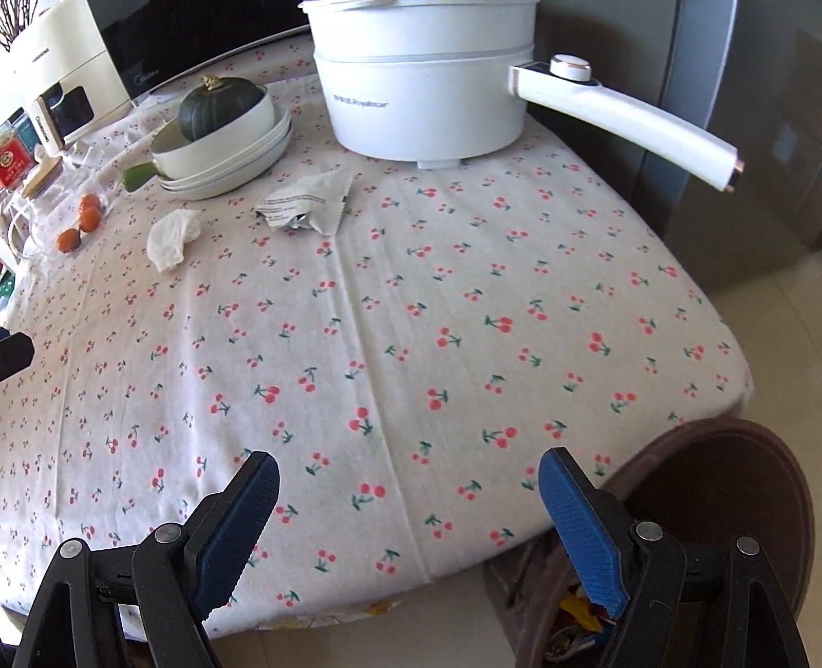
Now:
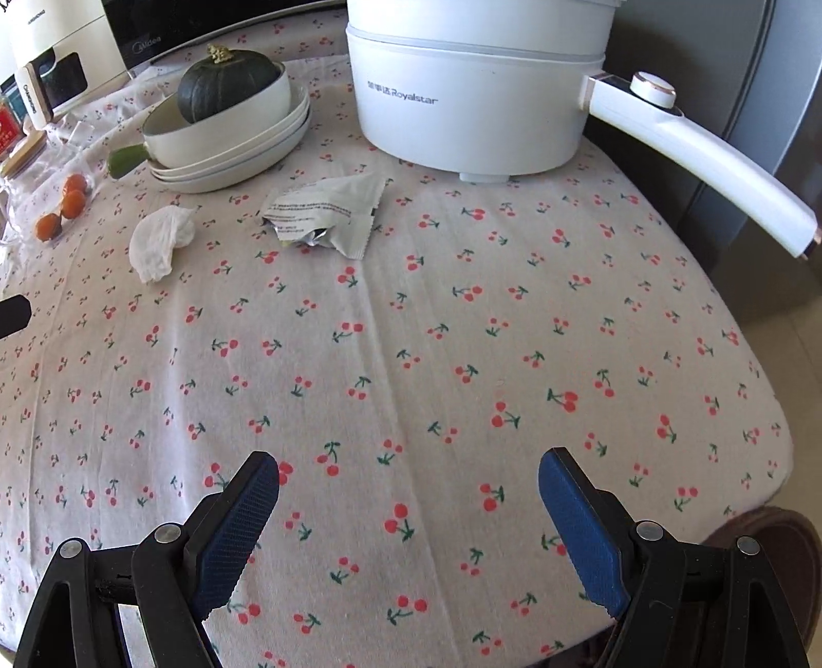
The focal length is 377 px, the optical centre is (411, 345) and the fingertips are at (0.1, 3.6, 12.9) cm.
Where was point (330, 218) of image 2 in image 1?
[309, 206]
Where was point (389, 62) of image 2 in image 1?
[347, 77]
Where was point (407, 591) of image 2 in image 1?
[368, 478]
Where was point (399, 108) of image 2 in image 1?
[360, 114]
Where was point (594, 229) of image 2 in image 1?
[533, 195]
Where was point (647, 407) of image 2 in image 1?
[579, 327]
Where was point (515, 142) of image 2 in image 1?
[459, 130]
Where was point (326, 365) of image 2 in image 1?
[307, 313]
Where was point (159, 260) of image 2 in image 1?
[173, 252]
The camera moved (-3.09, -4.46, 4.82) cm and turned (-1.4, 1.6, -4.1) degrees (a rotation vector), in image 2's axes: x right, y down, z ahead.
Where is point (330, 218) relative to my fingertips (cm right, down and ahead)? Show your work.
Same point in image 1: (309, 206)
Lens distortion: too large to triangulate
Estimated depth ≈ 23.8 cm
Right of the camera ≈ -5.4 cm
Down from the camera ≈ -8.5 cm
Offset = (right, down, depth) − fingertips = (-5.4, -8.5, 23.8) − (0.1, 3.6, 12.9) = (-5.5, -12.1, 10.9) cm
Between the fingers? no
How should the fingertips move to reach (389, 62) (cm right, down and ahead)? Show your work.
Same point in image 1: (347, 77)
Lens distortion: too large to triangulate
Estimated depth ≈ 21.1 cm
Right of the camera ≈ -1.6 cm
Down from the camera ≈ -20.0 cm
Offset = (right, down, depth) − fingertips = (-1.6, -20.0, 21.1) − (0.1, 3.6, 12.9) = (-1.7, -23.6, 8.2) cm
Between the fingers? no
